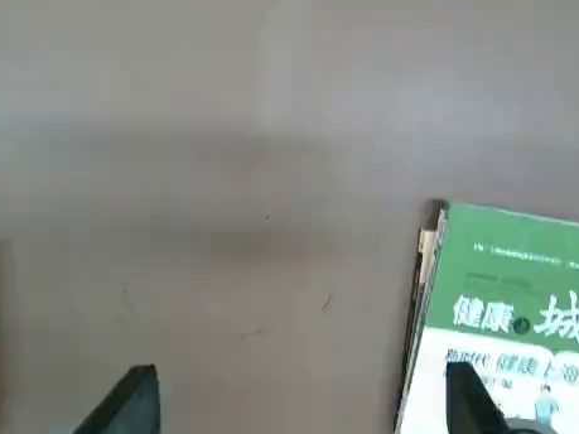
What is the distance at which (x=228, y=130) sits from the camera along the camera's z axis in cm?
45.1

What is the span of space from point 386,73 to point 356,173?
9.4cm

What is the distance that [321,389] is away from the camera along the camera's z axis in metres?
0.485

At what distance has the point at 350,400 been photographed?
0.484 metres

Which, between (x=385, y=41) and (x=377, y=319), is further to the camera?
(x=377, y=319)

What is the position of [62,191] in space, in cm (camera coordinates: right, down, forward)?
(-21.1, -2.5, 47.5)

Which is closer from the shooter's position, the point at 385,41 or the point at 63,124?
the point at 385,41

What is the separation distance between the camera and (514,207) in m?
0.438

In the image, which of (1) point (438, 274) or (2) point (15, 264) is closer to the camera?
(1) point (438, 274)

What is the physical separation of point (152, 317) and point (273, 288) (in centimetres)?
12.1

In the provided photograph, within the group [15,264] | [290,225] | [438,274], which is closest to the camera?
[438,274]

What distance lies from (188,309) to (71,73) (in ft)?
0.799

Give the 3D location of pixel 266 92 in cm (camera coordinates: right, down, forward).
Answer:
(-2.0, -11.3, 44.2)

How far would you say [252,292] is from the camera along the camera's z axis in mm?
475

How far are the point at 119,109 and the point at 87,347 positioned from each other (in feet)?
0.765

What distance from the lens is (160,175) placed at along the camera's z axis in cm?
46.4

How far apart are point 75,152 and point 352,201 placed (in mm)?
261

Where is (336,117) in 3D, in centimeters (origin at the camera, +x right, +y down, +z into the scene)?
(4.3, -9.1, 44.0)

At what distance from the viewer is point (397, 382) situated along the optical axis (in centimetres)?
47.7

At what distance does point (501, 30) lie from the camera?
41.3cm

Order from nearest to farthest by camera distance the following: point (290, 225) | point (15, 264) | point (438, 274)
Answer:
point (438, 274) → point (290, 225) → point (15, 264)

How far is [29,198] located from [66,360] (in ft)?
0.529

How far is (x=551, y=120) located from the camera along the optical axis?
422mm
